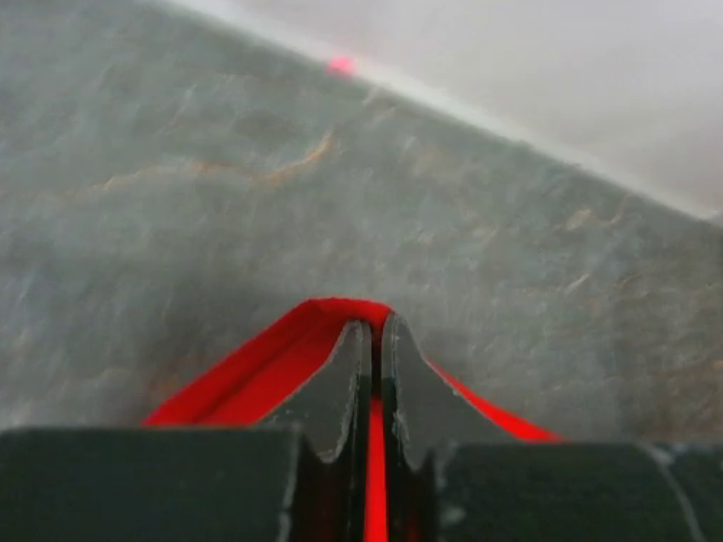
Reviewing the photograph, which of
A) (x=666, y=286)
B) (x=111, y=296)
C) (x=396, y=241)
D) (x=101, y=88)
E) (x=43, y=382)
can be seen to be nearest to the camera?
(x=43, y=382)

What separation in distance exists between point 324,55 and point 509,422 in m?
0.33

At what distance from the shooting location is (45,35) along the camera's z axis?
0.37 m

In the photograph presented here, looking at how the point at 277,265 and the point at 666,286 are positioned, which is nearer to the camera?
the point at 277,265

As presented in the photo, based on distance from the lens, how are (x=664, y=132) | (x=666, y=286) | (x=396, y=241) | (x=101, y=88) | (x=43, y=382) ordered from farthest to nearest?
(x=666, y=286) > (x=664, y=132) > (x=396, y=241) > (x=101, y=88) > (x=43, y=382)

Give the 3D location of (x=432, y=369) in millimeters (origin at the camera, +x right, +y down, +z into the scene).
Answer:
(13, 18, 103)

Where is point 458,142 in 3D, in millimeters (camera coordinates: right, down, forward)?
(88, -116, 505)

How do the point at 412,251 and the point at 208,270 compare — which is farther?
the point at 412,251

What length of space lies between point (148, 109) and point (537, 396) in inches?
15.02

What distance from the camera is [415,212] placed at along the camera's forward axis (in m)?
0.47

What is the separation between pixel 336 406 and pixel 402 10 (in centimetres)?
36.2

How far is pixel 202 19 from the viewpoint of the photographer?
0.41 m

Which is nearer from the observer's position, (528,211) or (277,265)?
(277,265)

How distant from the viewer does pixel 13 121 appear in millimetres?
350

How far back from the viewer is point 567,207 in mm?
551

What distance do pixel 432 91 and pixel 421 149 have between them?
5.0cm

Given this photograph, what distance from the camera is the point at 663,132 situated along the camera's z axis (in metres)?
0.48

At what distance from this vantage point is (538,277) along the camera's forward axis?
51.2 cm

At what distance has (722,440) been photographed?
1.893ft

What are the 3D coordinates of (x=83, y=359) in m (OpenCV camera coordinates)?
(-0.164, 0.052, 0.339)

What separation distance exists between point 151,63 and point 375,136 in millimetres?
177

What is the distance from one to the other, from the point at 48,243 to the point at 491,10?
32.2cm

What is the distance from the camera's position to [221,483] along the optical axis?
0.03m
